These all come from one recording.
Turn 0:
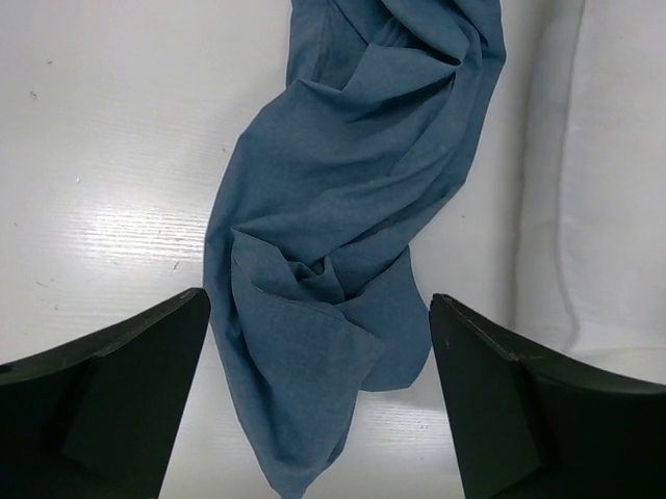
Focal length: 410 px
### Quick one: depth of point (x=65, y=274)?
36.5 cm

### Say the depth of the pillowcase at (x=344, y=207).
36.2 cm

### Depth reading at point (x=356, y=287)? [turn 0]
37.4 cm

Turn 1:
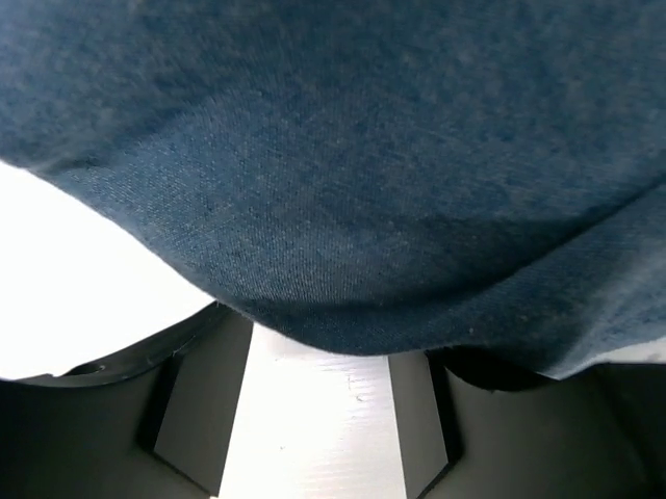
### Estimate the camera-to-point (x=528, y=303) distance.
8.1 cm

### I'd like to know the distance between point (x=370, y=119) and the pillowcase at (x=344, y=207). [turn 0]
9.4 cm

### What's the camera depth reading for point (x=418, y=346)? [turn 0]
39.0 cm

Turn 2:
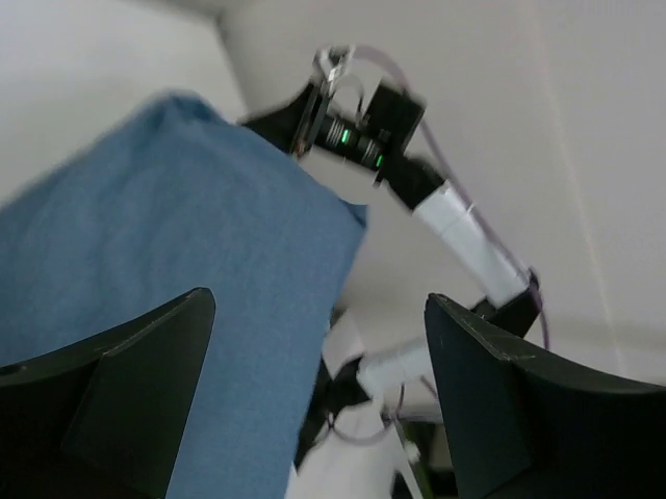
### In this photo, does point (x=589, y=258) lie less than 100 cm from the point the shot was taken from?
Yes

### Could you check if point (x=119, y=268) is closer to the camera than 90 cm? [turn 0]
Yes

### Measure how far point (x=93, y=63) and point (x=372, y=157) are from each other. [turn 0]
26.8 cm

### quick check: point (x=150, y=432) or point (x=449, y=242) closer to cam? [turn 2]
Point (x=150, y=432)

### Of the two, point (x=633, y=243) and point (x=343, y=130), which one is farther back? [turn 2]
Point (x=633, y=243)

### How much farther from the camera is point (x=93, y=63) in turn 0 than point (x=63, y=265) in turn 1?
15.8 cm

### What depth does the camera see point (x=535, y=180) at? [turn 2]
77.5 cm

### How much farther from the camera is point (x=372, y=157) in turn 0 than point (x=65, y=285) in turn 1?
15.7 cm

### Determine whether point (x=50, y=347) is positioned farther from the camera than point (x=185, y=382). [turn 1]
Yes

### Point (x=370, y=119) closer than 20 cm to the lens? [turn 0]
No

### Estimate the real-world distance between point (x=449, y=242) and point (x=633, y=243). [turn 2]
41.8 cm

